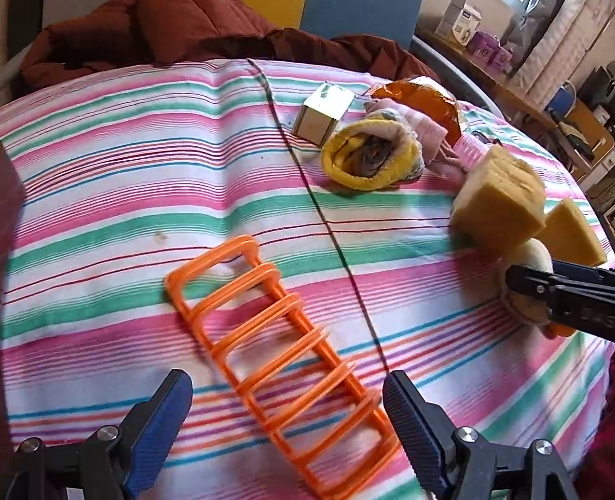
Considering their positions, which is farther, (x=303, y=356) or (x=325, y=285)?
(x=325, y=285)

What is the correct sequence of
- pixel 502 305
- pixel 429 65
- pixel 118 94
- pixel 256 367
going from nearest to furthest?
pixel 256 367
pixel 502 305
pixel 118 94
pixel 429 65

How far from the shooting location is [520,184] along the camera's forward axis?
0.585 ft

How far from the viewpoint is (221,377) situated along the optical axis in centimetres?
12.2

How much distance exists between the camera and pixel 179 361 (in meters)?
0.12

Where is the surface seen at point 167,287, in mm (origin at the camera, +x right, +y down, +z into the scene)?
(-69, 17, 134)

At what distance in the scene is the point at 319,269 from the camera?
163 millimetres

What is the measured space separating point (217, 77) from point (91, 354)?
300mm

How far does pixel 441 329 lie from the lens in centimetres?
16.2

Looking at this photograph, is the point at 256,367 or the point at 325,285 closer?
the point at 256,367

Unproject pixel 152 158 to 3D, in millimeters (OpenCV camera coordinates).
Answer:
(-107, -68, 182)

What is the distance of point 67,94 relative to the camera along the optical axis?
0.709ft

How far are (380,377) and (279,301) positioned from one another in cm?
6.4

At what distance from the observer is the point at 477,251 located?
21.5cm

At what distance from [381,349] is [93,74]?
0.42m

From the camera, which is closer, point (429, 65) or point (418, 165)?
point (418, 165)

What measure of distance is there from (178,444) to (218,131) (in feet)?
0.74

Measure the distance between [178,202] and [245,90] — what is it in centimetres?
15.7

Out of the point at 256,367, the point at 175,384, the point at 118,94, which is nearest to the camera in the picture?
the point at 175,384

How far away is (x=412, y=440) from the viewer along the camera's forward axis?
0.251 ft

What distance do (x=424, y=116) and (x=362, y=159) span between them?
11.2 centimetres

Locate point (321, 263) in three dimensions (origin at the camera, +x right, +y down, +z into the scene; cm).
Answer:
(0.8, 0.8, 16.5)

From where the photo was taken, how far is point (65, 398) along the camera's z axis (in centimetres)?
9.1
